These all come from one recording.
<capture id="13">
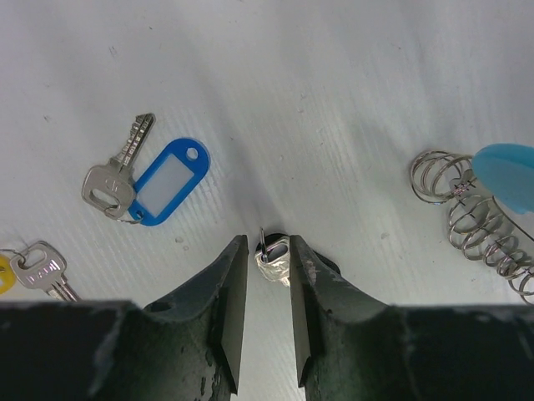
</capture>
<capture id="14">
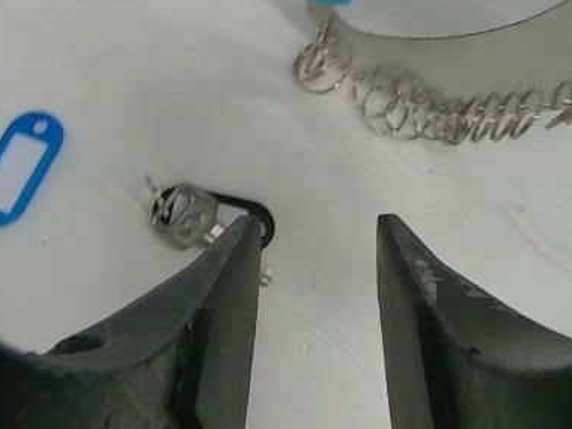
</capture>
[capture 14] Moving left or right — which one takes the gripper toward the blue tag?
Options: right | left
left
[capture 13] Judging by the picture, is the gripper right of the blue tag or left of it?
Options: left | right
right
